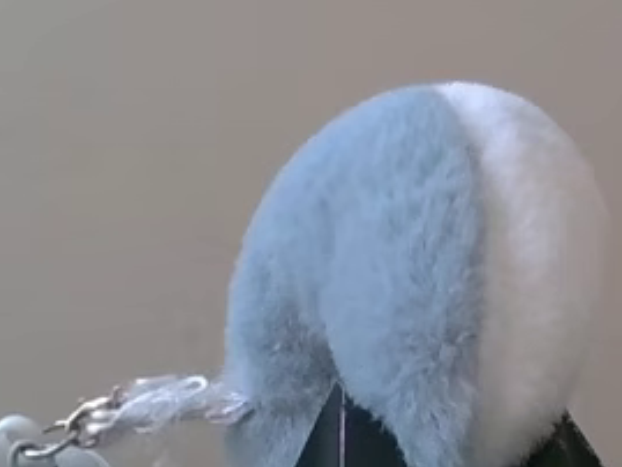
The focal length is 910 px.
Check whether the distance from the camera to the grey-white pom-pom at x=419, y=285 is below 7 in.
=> Yes.
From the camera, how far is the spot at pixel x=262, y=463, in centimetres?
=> Roughly 12.3 cm.
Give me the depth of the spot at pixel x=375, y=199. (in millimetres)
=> Roughly 107 mm.
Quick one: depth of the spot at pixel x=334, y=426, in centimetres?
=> Roughly 9.9 cm.
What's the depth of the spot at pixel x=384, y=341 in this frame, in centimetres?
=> Roughly 9.8 cm.
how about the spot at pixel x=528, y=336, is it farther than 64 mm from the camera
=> Yes.
